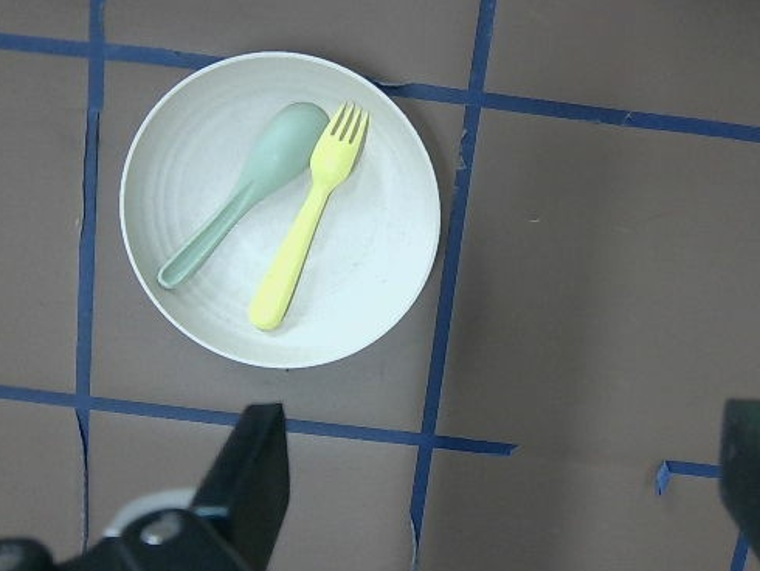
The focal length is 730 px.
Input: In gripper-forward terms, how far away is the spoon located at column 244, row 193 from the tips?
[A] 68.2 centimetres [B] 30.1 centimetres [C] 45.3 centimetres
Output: B
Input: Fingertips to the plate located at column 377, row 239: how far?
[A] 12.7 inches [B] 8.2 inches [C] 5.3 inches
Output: A
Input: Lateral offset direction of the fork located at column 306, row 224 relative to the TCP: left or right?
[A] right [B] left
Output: B
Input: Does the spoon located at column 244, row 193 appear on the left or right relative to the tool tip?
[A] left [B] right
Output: A
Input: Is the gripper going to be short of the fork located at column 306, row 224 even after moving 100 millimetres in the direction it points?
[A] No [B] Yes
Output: B
